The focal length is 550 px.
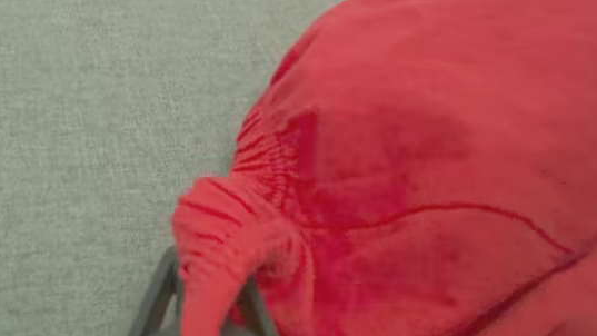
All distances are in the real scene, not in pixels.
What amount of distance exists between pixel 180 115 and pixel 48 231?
0.07 m

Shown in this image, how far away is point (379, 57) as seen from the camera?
16.1 centimetres

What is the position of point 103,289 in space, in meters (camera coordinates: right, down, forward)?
(-0.056, 0.035, 0.147)

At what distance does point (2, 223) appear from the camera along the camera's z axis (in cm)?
15.1

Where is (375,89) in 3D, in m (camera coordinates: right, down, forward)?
(0.019, -0.020, 0.153)

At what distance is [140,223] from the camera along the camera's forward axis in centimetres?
16.5

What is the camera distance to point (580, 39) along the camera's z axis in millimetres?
181

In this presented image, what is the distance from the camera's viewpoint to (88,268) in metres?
0.15

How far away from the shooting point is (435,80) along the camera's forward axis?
0.16 meters

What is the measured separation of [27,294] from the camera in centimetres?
13.9

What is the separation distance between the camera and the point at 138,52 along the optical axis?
22.1cm

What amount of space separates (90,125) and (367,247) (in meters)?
0.11

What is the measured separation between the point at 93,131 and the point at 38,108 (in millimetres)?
23

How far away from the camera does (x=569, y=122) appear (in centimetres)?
16.1

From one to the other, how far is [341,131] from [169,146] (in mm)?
70

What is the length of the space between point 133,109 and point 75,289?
7.7 cm

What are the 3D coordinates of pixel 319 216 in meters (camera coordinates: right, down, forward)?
(0.005, 0.012, 0.139)

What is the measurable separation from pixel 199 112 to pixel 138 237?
2.45 inches
